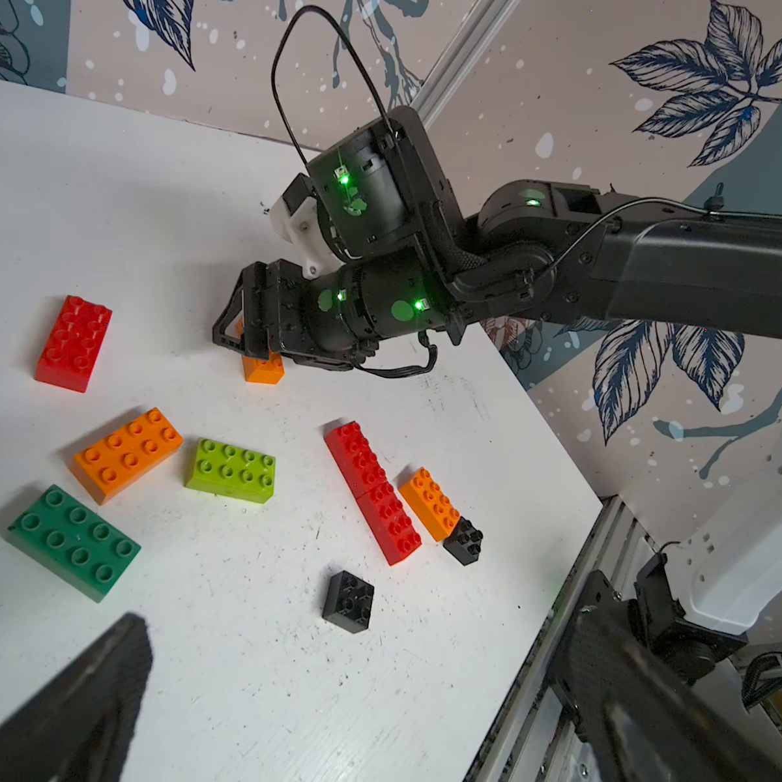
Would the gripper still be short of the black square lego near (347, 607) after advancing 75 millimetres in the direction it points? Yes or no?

yes

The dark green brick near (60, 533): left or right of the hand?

left

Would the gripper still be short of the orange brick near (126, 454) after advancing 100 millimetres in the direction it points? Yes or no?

yes

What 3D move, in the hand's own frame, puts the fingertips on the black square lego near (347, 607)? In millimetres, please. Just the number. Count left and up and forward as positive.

(9, -206, 163)

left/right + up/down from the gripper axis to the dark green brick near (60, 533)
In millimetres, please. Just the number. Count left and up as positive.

(171, -97)

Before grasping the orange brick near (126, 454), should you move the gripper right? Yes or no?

no

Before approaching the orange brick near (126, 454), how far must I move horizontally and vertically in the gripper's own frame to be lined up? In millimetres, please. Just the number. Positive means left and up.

(157, -85)

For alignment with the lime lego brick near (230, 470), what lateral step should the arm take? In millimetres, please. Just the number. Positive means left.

98

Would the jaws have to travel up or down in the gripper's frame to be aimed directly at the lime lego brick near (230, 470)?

down

